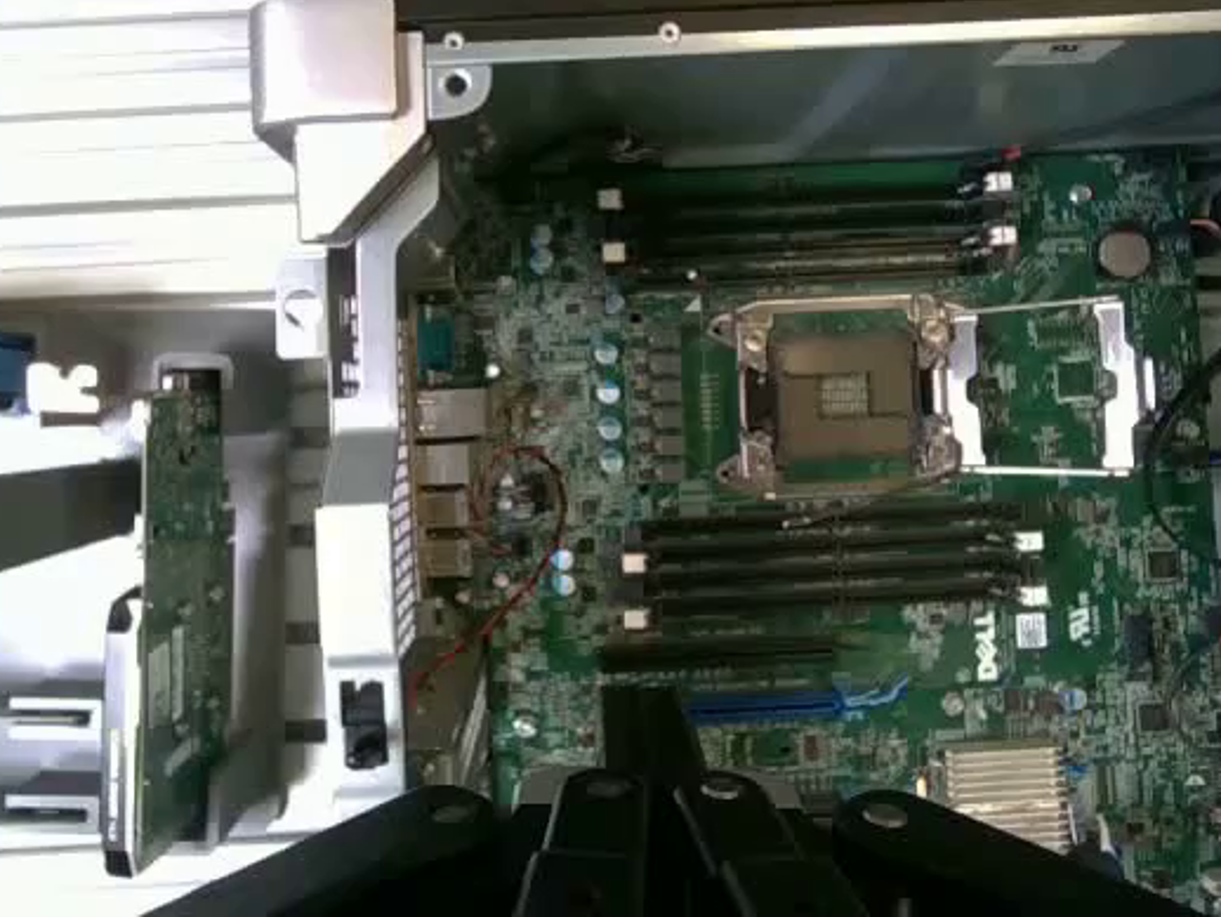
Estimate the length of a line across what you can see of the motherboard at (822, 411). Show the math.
Real size ≈ 25.0 cm
Edge pixels: (819, 165), (827, 809)
Size in pixels = sqrt((827 - 819)^2 + (809 - 165)^2) = 644 px
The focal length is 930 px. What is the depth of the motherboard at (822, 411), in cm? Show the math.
Depth = focal length * real size / size in pixels = 930 * 25.0 / 644 = 36.1 cm
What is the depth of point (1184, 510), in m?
0.362
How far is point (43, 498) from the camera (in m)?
0.306
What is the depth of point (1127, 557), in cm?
36.1
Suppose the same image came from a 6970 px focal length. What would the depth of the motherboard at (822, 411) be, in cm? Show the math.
Depth = focal length * real size / size in pixels = 6970 * 25.0 / 644 = 270.6 cm
